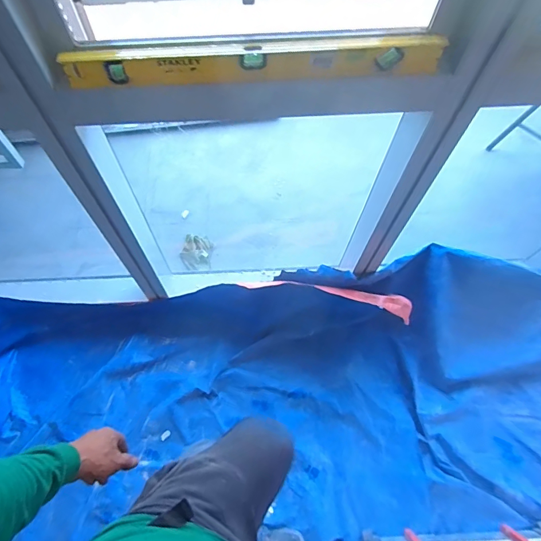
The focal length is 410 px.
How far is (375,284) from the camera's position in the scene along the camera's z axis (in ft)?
4.766

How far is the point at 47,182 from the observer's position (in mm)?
1778

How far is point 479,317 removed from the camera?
148.2 centimetres

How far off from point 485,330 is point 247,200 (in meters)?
1.078

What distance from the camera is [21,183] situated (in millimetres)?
1730

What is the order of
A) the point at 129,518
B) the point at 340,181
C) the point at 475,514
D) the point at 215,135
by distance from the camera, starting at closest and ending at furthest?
1. the point at 129,518
2. the point at 475,514
3. the point at 340,181
4. the point at 215,135

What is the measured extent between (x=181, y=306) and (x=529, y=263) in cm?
127.7

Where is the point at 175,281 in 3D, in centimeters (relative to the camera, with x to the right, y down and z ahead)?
(-38.4, 3.8, 161.4)

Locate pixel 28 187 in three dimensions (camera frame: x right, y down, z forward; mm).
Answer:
(-1088, -375, 1749)

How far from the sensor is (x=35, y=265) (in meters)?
1.722

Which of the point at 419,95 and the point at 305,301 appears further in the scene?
the point at 305,301

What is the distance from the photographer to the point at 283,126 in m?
1.905

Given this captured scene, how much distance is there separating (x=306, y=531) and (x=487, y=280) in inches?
39.84

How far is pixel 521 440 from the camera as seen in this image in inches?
58.05

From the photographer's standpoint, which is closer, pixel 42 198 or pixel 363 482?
pixel 363 482

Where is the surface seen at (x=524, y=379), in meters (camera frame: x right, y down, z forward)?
(0.897, 0.381, 1.516)

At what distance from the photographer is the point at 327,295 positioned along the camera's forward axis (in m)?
1.441

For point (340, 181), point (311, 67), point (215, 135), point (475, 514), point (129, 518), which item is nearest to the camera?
point (129, 518)

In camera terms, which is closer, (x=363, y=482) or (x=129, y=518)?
(x=129, y=518)

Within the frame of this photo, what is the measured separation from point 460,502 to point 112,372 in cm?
122.8

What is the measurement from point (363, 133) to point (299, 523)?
4.684 feet

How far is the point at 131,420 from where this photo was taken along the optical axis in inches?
55.99

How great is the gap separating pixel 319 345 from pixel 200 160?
1.043m
